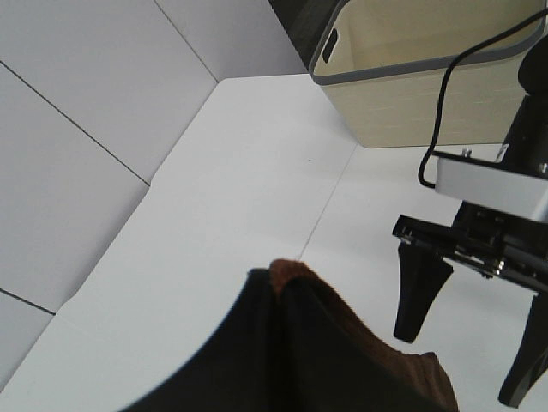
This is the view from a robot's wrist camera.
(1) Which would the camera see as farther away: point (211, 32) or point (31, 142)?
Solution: point (211, 32)
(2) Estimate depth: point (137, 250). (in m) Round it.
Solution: approximately 1.06 metres
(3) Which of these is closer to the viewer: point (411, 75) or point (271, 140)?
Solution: point (411, 75)
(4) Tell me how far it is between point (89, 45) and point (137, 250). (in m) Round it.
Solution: approximately 0.51 metres
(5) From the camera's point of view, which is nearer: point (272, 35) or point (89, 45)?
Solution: point (89, 45)
